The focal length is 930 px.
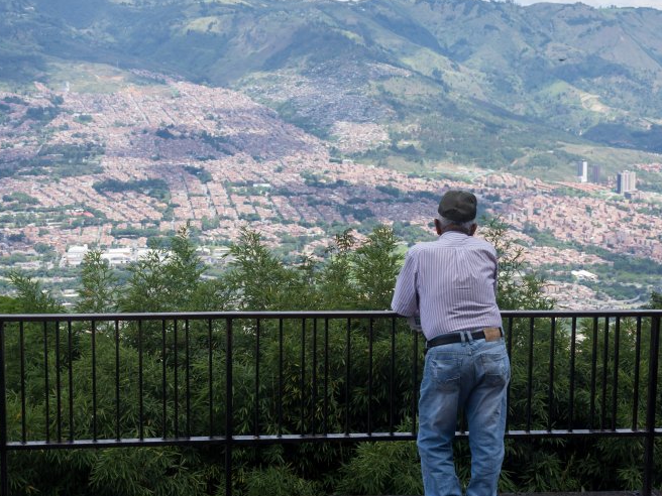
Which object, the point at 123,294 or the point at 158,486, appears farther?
the point at 123,294

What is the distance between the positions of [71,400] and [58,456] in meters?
1.08

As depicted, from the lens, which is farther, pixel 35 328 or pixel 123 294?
pixel 123 294

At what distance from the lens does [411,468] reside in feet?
21.3

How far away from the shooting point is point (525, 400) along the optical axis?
7.07 metres

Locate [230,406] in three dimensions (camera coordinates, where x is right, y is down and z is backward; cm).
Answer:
(-59, 93, -545)

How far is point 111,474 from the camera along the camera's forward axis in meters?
6.13

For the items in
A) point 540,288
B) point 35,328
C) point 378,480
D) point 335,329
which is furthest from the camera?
point 540,288

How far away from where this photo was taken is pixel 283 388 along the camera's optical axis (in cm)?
702

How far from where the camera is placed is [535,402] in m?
7.10

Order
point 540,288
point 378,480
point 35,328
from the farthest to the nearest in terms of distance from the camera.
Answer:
point 540,288 → point 35,328 → point 378,480

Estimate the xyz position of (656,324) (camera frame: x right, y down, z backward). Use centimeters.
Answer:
(197, 46, -562)

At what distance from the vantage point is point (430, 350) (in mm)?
4809

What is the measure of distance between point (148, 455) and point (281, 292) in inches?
141

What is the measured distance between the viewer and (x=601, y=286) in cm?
7167

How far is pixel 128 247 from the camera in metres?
75.0

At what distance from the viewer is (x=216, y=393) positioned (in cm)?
722

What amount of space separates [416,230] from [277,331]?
7164 cm

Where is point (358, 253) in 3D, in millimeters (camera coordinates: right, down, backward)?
(310, 62, -10371)

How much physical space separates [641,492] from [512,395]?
1584 millimetres

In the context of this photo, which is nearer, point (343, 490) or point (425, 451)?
point (425, 451)

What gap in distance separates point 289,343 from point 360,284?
100 inches

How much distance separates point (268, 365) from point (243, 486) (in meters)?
0.91
